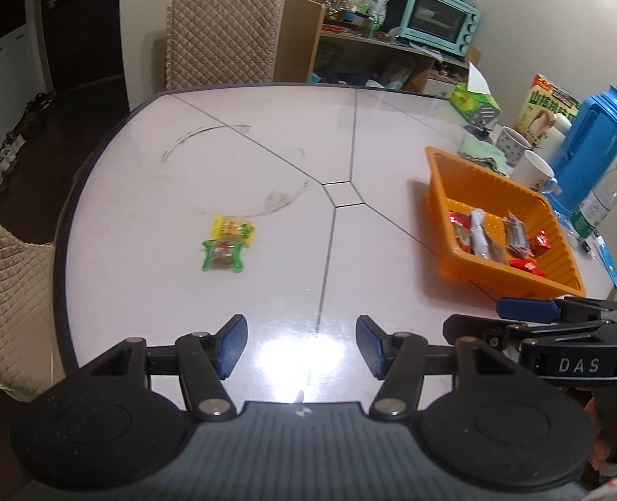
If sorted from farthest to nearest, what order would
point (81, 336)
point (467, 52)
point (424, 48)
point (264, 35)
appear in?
point (467, 52), point (424, 48), point (264, 35), point (81, 336)

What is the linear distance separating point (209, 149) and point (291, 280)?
244 mm

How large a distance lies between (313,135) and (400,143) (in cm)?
17.1

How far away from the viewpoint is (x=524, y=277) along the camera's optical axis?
10.93 inches

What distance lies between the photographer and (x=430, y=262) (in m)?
0.354

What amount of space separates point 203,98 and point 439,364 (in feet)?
1.932

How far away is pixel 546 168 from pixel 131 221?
75.0 cm

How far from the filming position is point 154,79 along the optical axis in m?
1.090

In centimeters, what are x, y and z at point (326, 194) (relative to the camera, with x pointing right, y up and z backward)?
(2.3, 7.4, -39.2)

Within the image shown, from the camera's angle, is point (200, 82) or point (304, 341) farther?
point (200, 82)

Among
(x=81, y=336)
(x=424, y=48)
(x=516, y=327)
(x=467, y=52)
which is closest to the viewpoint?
(x=516, y=327)

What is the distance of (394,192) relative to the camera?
1.392 ft

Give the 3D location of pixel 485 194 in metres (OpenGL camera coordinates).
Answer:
(0.290, 0.090, -0.423)

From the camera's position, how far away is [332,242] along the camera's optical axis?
0.344m

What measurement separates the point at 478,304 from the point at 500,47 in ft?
4.576

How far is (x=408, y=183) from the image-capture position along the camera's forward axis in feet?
1.461

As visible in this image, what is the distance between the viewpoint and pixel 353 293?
30.8 centimetres

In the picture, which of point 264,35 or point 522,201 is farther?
point 264,35

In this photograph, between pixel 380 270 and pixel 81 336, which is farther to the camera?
pixel 380 270

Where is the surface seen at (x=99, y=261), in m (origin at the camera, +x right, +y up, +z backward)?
(-0.228, -0.013, -0.270)

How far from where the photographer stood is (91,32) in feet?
4.949

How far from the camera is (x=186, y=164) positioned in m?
0.382

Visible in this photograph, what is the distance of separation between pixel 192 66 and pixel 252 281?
40.94 inches
